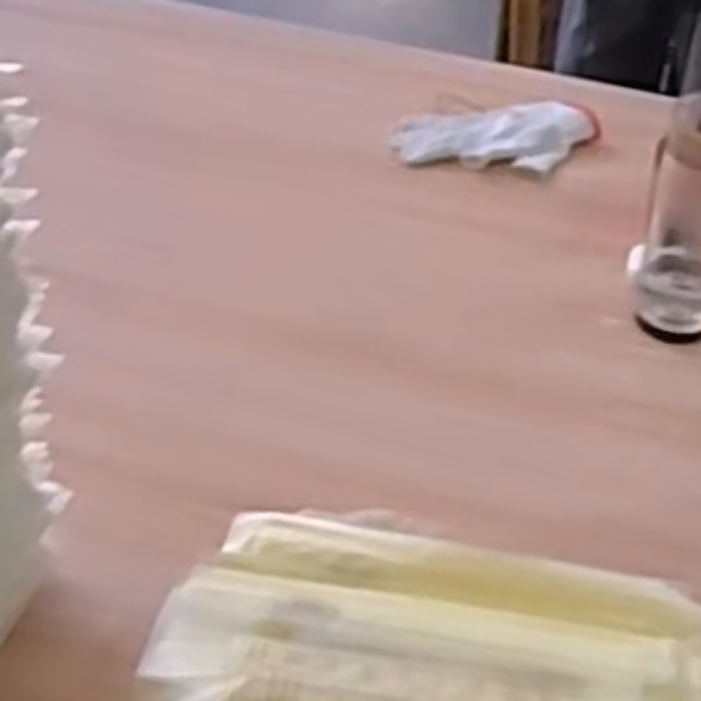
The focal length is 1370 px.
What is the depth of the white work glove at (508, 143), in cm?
134.7
